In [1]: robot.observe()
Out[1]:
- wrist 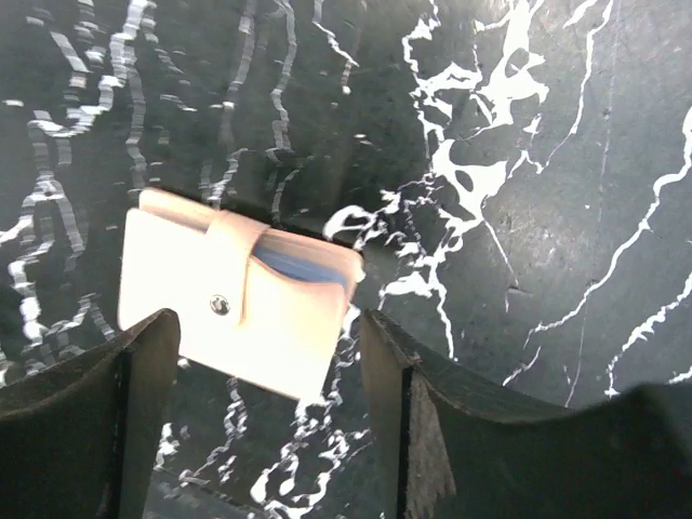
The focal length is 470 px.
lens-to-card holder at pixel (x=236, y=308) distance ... 201 millimeters
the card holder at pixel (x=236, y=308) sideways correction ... Left by 15 millimeters
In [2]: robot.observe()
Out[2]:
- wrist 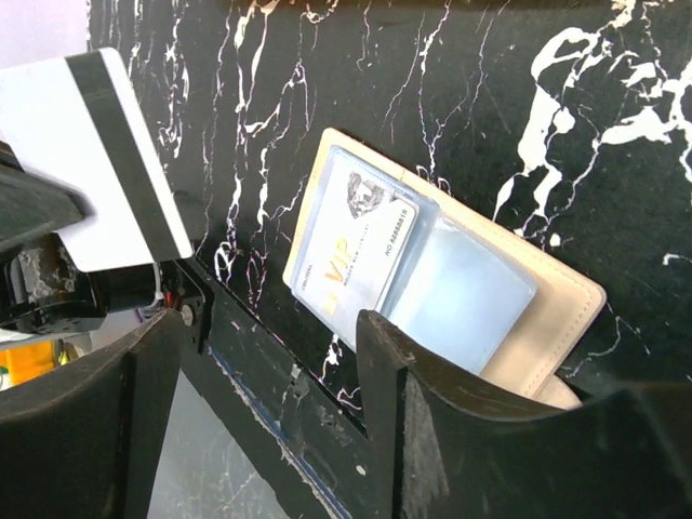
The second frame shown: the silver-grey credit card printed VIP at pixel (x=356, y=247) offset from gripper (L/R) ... Right by 43 millimeters
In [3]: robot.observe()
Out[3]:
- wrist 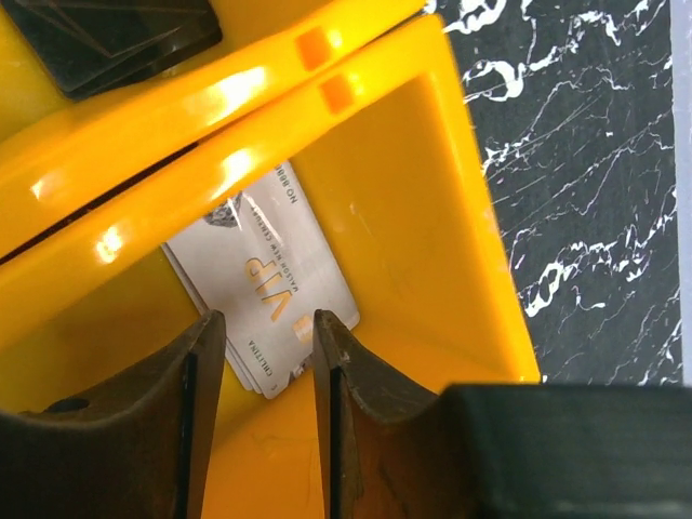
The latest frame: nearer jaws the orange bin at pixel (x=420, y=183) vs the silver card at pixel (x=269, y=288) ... The silver card
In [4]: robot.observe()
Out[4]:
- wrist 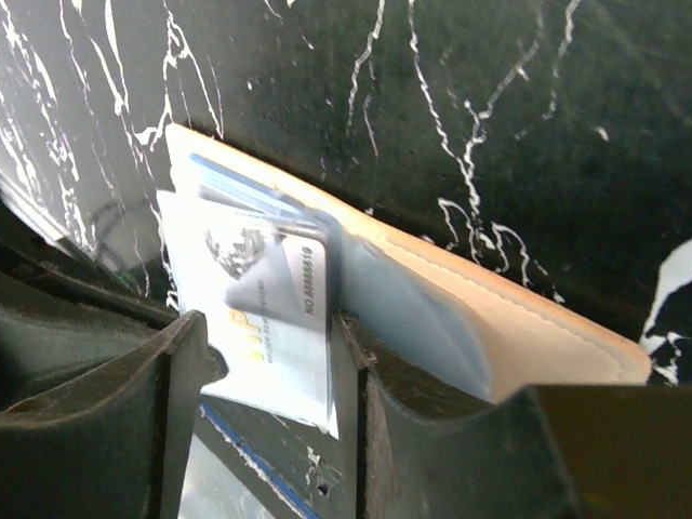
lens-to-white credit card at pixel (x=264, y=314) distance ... 155 millimeters
